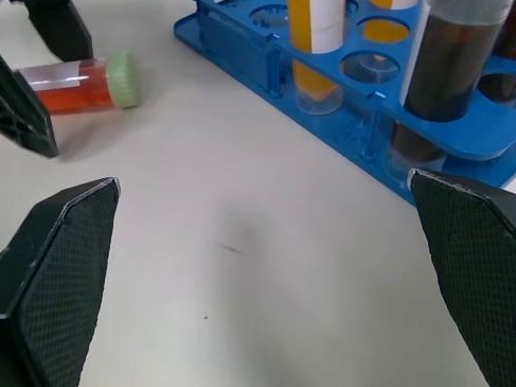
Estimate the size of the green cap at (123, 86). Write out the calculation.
Real size ≈ 3.4 cm
Edges: (118, 52), (126, 107)
Apparent size = √((126 - 118)² + (107 - 52)²) = 56 px
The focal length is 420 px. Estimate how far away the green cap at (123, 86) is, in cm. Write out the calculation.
Depth = focal length · real size / apparent size = 420 · 3.4 / 56 = 25.5 cm
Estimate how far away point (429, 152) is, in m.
0.19
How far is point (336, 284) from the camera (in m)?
0.18
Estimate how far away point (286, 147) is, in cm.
24.0
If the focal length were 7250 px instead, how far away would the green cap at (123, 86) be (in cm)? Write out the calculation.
Depth = focal length · real size / apparent size = 7250 · 3.4 / 56 = 440.2 cm
